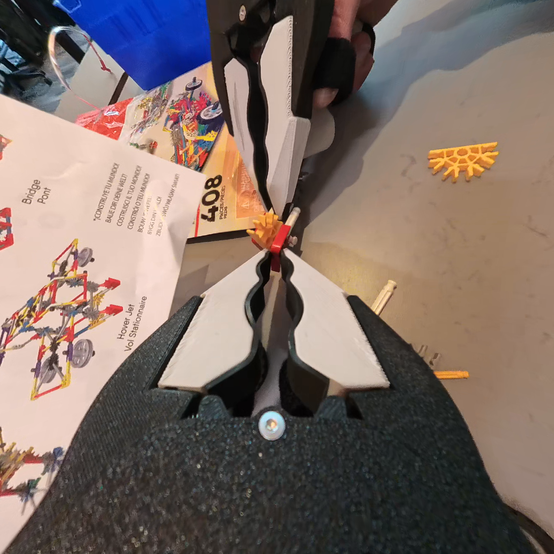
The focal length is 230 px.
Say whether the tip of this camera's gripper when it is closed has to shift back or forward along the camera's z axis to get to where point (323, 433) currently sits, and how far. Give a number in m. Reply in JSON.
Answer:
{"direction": "back", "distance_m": 0.102}

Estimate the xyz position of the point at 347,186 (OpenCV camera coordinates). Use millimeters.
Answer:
(56, -72, 185)

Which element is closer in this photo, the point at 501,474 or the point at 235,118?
the point at 501,474

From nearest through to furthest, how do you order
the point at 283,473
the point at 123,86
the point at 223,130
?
the point at 283,473
the point at 223,130
the point at 123,86

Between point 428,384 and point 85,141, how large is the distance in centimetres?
13.6

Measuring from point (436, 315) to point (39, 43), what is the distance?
464.1cm

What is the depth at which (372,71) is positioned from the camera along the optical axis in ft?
0.694

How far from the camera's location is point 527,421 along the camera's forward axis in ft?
0.375

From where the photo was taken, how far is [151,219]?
0.277ft

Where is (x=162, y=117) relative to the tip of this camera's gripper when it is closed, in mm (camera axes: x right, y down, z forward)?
(-140, -181, 134)

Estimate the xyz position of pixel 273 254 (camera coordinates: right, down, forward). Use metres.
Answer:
(-0.002, -0.014, 0.152)

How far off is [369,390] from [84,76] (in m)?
0.667

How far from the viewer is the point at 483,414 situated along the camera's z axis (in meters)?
0.120

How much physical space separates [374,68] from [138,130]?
28.1 centimetres

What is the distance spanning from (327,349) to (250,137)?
0.148 m

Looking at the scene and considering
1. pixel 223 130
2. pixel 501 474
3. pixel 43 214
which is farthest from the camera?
pixel 223 130

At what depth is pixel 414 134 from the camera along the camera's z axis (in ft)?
0.589

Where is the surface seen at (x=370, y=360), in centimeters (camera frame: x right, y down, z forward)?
(2.8, 2.5, 7.0)

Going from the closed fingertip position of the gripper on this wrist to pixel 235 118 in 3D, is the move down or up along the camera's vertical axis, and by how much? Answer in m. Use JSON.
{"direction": "up", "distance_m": 0.095}

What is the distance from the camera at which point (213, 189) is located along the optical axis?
217 millimetres

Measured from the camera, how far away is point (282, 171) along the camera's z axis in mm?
148

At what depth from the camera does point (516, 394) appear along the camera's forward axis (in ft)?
0.388

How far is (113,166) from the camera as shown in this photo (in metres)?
0.083

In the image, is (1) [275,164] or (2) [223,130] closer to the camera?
(1) [275,164]

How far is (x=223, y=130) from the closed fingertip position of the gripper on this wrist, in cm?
16.5

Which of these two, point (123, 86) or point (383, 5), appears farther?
point (123, 86)

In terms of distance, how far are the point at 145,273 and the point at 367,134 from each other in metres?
0.203
